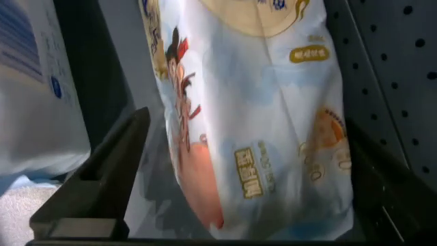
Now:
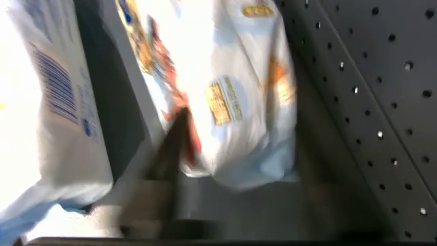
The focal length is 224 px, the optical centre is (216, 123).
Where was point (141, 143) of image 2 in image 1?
[122, 110]
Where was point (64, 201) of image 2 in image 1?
[32, 173]
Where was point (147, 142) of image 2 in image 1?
[129, 109]
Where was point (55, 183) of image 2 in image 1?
[13, 156]
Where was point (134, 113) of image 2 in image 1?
[116, 74]
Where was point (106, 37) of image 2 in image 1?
out of view
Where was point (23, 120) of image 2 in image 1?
out of view
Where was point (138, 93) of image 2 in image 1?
[121, 52]
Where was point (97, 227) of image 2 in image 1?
hidden
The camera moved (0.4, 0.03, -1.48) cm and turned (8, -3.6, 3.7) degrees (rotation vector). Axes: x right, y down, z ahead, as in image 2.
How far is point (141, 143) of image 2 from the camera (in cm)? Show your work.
Same point in image 1: (122, 110)
Lens distortion: small
Corrected for the turn = (122, 110) rotated by (-8, 3.6, -3.7) degrees = (138, 147)
Parallax in y = 147 − 143 = 4 px, too small to triangulate
Depth by eye ≈ 17.2 cm
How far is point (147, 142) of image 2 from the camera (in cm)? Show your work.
Same point in image 1: (129, 109)
Lens distortion: small
Corrected for the turn = (129, 109) rotated by (-8, 3.6, -3.7) degrees = (145, 145)
Parallax in y = 145 − 142 = 3 px, too small to triangulate
Depth by eye ≈ 17.3 cm
